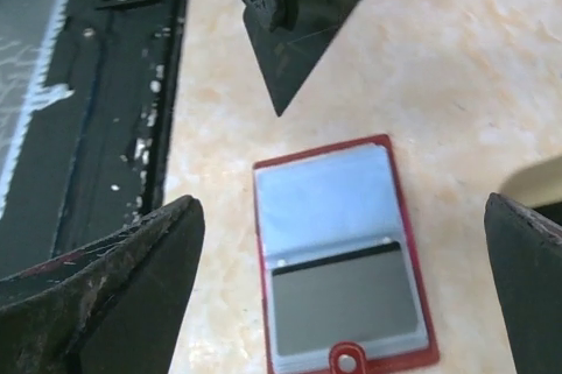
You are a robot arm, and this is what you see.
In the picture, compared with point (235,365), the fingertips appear higher.
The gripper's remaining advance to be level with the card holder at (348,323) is 0.031 m.
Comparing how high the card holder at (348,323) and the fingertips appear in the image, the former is lower.
